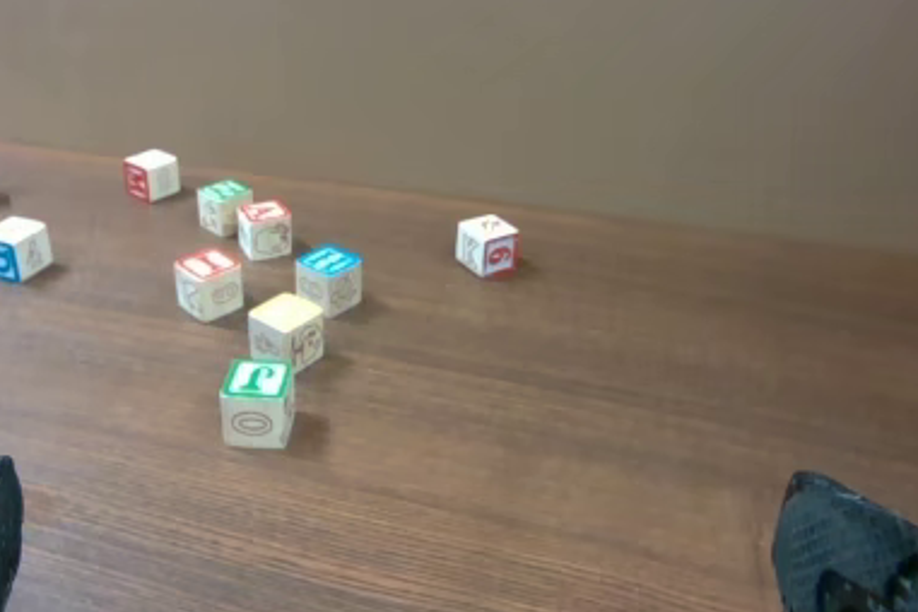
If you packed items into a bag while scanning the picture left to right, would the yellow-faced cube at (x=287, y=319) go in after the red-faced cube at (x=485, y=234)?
no
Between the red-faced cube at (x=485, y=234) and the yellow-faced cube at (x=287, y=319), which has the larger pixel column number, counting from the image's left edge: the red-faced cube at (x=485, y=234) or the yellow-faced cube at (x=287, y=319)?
the red-faced cube
